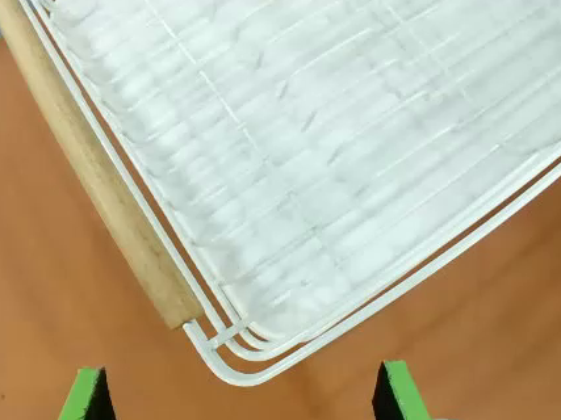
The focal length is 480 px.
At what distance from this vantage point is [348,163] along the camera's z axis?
297 millimetres

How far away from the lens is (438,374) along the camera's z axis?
280 millimetres

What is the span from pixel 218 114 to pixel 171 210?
7.1 cm

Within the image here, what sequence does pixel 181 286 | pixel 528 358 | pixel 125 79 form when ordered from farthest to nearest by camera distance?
pixel 125 79
pixel 528 358
pixel 181 286

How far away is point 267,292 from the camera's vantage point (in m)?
0.285

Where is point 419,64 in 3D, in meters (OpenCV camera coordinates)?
(0.093, -0.096, 0.298)

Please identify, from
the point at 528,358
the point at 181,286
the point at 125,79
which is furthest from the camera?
the point at 125,79

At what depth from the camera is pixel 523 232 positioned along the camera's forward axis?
294 mm

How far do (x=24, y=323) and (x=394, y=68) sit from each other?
1.006ft

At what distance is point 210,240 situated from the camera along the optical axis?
0.291 metres

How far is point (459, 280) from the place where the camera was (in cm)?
29.0

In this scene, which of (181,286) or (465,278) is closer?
(181,286)

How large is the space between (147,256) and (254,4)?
0.729 ft

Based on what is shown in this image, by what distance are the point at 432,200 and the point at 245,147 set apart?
122 mm

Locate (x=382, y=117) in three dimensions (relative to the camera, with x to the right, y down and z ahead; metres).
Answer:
(0.065, -0.059, 0.294)

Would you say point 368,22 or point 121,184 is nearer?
point 121,184

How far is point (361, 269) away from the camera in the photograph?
28.3cm

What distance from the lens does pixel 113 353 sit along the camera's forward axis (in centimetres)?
28.9

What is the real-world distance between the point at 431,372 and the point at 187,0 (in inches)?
12.04

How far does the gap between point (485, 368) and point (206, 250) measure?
0.196 meters

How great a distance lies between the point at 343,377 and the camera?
0.925 feet

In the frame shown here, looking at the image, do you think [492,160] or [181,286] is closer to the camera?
[181,286]

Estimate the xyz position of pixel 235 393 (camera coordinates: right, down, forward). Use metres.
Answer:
(-0.027, 0.115, 0.282)
